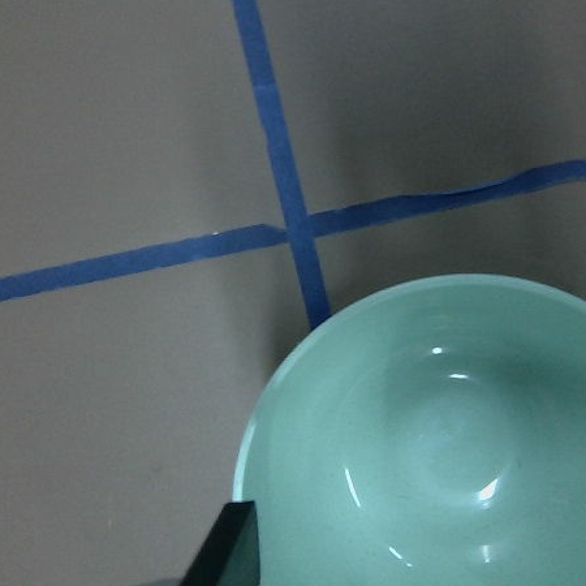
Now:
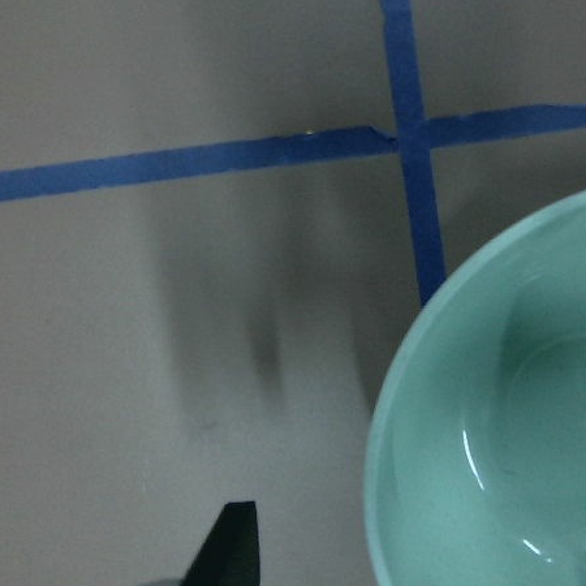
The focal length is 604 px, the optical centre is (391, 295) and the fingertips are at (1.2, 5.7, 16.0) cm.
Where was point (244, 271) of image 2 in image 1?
[173, 346]
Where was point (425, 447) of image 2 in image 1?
[320, 481]
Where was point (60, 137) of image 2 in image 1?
[24, 252]
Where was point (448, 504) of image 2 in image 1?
[345, 527]
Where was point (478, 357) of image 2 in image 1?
[363, 404]
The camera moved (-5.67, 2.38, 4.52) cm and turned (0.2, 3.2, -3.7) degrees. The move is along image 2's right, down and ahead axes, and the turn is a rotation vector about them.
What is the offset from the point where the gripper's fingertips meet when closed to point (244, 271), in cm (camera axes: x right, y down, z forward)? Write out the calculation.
In image 1: (173, 346)
Lens distortion: small
With the camera's turn undone = (173, 346) rotated by (-0.2, -3.2, 3.7) degrees = (131, 334)
Parallax in x = 131 − 244 = -113 px
Pixels from centre = 131 − 391 = -260 px
Depth = (focal length × move right − pixels from centre × move ahead) / parallax = (604 × (-5.67) − (-260) × 4.52) / (-113) = (-3424.68 − (-1175.2)) / (-113) = -2249.48 / (-113) = 19.9 cm
Right of the camera = (x − centre x) × depth / focal length = (244 − 391) × 19.9 / 604 = -4.8 cm
Down from the camera = (y − centre y) × depth / focal length = (271 − 295) × 19.9 / 604 = -0.8 cm
From the fingertips = (right, down, depth) − fingertips = (-4.8, -0.8, 19.9) − (1.2, 5.7, 16.0) = (-6.0, -6.5, 3.9) cm
Between the fingers? no
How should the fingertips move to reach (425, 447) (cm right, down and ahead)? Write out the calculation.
In image 1: (320, 481)
Lens distortion: small
With the camera's turn undone = (320, 481) rotated by (-0.2, -3.2, 3.7) degrees = (273, 479)
Parallax in x = 273 − 425 = -152 px
Pixels from centre = 273 − 391 = -118 px
Depth = (focal length × move right − pixels from centre × move ahead) / parallax = (604 × (-5.67) − (-118) × 4.52) / (-152) = (-3424.68 − (-533.36)) / (-152) = -2891.32 / (-152) = 19.0 cm
Right of the camera = (x − centre x) × depth / focal length = (425 − 391) × 19.0 / 604 = 1.1 cm
Down from the camera = (y − centre y) × depth / focal length = (447 − 295) × 19.0 / 604 = 4.8 cm
From the fingertips = (right, down, depth) − fingertips = (1.1, 4.8, 19.0) − (1.2, 5.7, 16.0) = (-0.1, -0.9, 3.0) cm
Between the fingers? no
